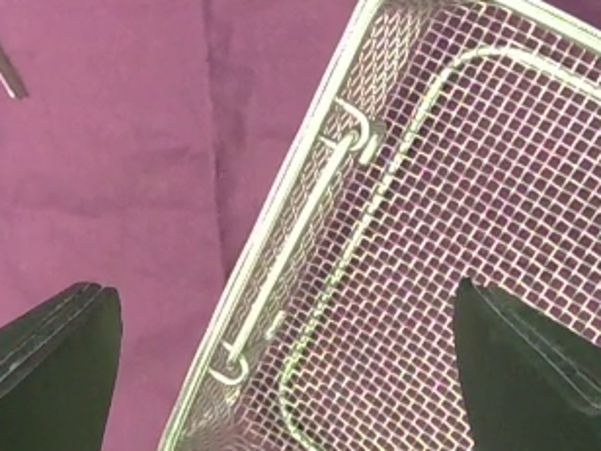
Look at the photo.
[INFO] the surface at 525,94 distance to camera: 29.0 cm
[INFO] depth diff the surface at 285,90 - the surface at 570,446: 24.5 cm
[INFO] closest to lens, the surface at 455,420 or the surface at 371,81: the surface at 371,81
